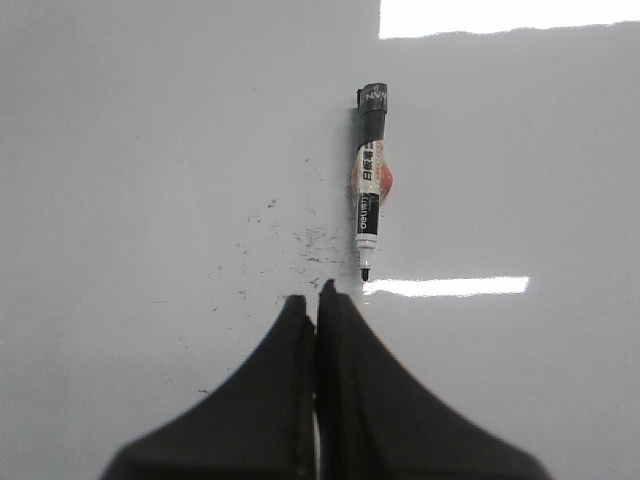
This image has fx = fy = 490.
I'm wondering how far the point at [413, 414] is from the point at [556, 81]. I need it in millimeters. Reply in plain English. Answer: The distance separating the point at [556, 81] and the point at [413, 414] is roughly 365mm.
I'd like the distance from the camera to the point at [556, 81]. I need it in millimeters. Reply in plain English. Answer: Measured from the camera, the point at [556, 81] is 369mm away.
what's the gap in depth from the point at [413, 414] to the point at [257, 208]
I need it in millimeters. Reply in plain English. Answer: Relative to the camera, the point at [257, 208] is deeper than the point at [413, 414] by 289mm.
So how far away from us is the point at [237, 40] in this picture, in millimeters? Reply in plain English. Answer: The distance from the camera to the point at [237, 40] is 387mm.
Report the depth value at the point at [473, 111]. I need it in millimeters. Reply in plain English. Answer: The z-distance from the camera to the point at [473, 111] is 367mm.
